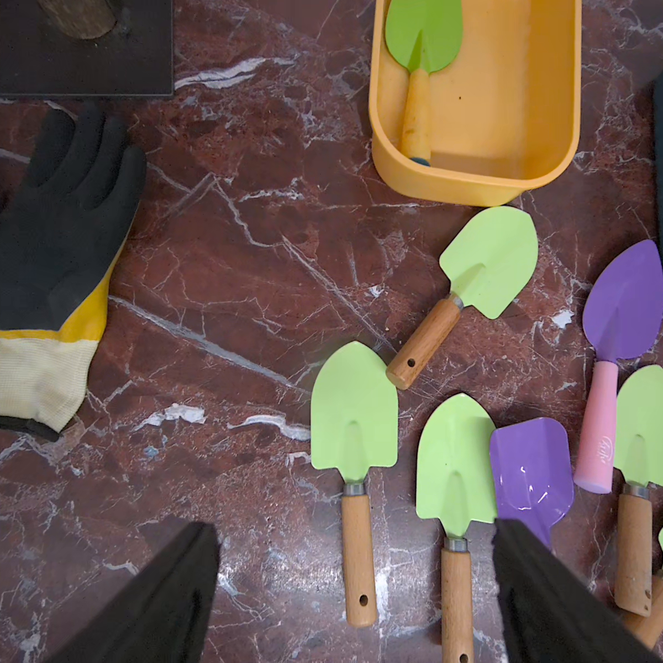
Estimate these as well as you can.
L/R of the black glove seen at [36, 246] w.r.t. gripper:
left
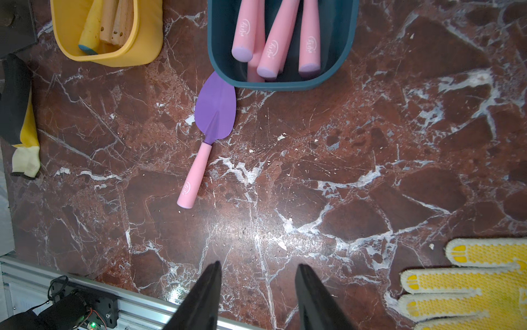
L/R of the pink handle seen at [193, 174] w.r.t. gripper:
left
